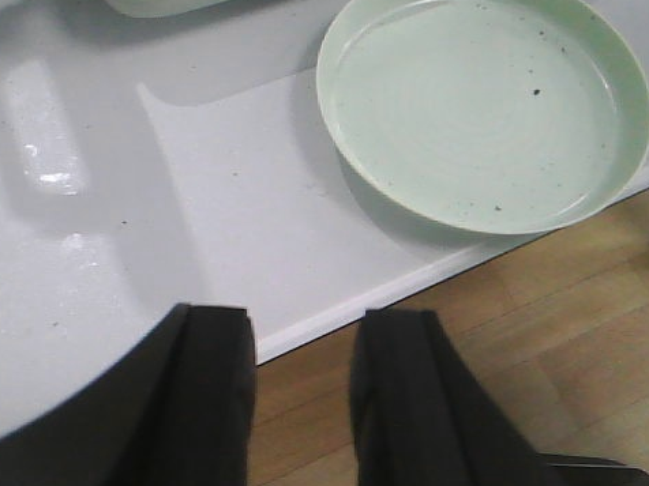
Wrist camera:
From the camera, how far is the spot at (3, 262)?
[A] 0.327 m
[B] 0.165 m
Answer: A
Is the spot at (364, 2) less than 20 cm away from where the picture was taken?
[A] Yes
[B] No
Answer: B
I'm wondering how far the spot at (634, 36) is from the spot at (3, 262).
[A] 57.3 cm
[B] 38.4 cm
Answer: B
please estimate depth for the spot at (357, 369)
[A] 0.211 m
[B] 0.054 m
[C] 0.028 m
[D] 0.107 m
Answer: D
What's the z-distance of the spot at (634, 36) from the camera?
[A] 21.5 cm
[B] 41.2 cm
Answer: B
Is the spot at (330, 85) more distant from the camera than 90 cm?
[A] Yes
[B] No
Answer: B
